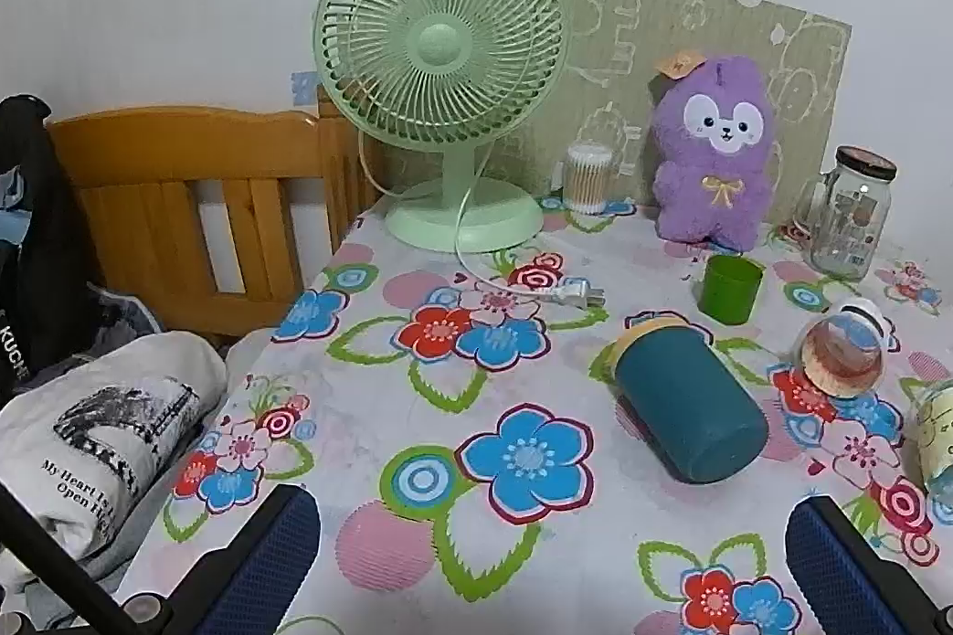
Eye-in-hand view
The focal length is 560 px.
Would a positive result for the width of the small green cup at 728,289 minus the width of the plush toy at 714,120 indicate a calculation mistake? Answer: yes
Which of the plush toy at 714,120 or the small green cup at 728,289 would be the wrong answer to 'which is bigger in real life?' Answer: the small green cup
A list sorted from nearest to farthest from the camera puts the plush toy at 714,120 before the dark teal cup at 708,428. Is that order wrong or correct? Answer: wrong
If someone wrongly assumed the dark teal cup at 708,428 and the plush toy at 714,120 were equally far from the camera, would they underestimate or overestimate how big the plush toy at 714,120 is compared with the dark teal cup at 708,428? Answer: underestimate
